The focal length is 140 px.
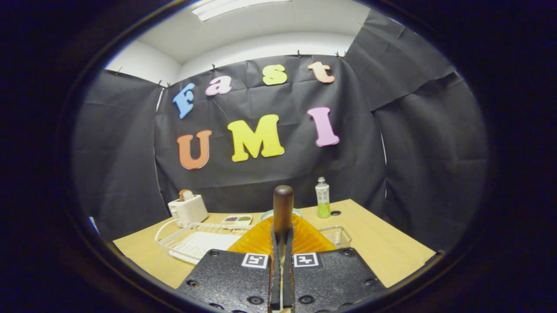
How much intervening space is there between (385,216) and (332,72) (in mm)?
1427

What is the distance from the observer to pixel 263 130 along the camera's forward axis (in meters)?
0.92

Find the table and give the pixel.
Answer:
(383, 243)

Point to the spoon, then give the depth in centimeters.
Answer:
[283,213], 9.1 centimeters

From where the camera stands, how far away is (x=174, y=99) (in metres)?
0.91

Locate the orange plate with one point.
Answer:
(309, 239)

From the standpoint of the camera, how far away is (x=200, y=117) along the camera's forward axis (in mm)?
907

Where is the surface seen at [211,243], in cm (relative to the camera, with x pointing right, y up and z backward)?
(-27.0, -36.5, -38.2)

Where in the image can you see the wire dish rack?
[191,239]

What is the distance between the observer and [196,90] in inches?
36.07

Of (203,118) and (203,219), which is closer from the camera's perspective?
(203,219)

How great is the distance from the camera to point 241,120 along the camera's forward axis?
0.91 metres

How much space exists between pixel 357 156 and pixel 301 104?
571mm

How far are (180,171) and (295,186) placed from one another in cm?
89.7

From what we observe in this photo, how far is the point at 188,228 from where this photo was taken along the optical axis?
1.392ft

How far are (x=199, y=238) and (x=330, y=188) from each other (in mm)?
834

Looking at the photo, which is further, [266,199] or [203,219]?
[266,199]

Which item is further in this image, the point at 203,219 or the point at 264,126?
the point at 264,126

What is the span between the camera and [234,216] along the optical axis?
2.318 feet

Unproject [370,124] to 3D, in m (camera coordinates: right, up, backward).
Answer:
(0.647, 0.300, -0.852)

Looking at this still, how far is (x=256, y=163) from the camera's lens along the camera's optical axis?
0.91m
